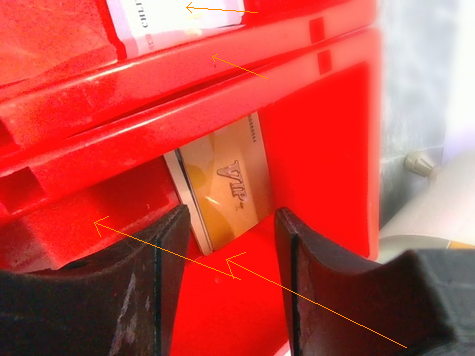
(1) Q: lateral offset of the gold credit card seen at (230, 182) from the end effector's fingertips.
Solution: Left 0.5 cm.
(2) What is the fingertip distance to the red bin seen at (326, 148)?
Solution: 5.4 cm.
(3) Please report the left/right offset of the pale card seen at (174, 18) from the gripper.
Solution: Left 2.5 cm.
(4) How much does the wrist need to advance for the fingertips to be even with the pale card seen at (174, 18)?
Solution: 4.5 cm.
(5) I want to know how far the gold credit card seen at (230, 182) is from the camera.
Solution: 17.5 cm.
